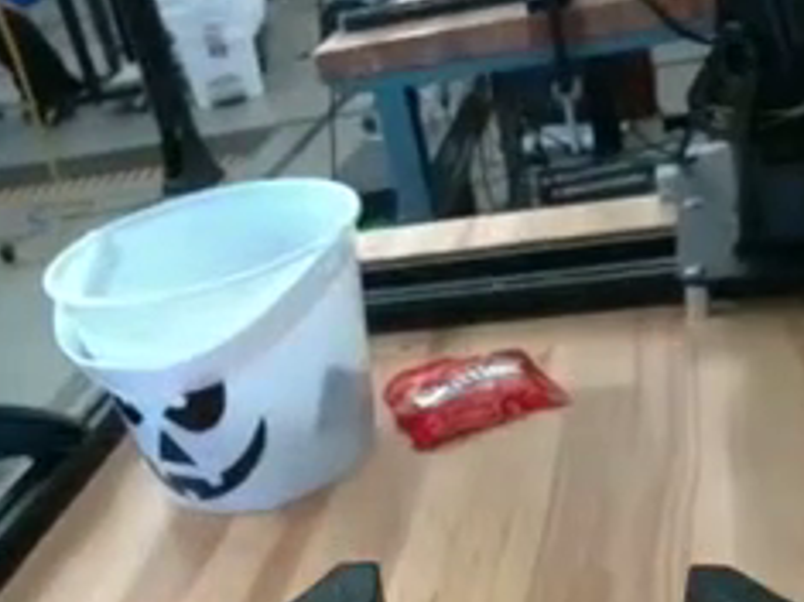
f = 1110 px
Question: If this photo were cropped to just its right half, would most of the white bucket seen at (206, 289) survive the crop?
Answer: no

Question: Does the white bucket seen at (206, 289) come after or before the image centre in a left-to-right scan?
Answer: before

